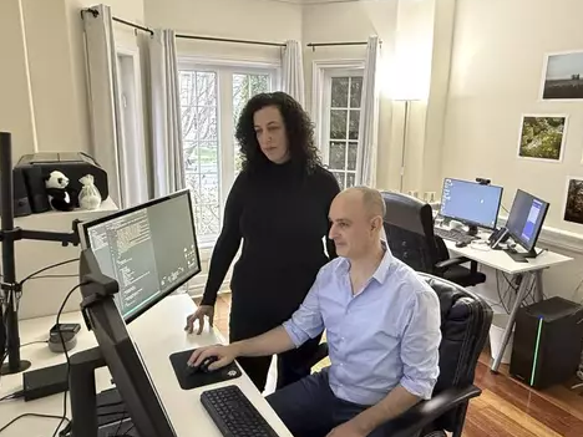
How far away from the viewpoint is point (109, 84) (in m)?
2.76

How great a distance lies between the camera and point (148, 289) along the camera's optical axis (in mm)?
1461

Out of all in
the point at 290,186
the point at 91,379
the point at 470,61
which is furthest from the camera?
the point at 470,61

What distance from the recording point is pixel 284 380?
185cm

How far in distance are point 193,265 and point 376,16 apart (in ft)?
10.3

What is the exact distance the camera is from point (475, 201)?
3633mm

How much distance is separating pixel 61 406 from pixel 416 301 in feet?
3.42

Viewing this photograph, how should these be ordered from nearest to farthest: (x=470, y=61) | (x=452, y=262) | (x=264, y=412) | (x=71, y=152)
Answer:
(x=264, y=412)
(x=71, y=152)
(x=452, y=262)
(x=470, y=61)

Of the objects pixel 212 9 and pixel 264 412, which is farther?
pixel 212 9

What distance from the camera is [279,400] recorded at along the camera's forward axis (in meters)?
1.59

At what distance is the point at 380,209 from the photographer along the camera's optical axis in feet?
4.80

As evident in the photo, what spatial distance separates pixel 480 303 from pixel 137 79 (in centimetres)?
293

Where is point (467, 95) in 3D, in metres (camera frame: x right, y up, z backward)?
(1.46, 1.02, -3.87)

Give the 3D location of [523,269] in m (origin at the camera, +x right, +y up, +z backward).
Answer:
(1.42, -0.31, -2.83)

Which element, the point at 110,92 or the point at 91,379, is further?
the point at 110,92

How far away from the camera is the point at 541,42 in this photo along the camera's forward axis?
3.27 meters

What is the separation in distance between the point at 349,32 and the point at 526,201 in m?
2.06

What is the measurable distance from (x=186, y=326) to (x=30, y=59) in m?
1.60

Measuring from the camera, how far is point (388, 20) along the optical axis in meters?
3.95

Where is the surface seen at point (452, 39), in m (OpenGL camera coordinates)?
(1.35, 1.50, -3.92)

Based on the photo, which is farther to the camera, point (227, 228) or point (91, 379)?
point (227, 228)

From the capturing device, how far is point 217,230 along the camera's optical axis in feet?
14.5

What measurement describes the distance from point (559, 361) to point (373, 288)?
2069mm
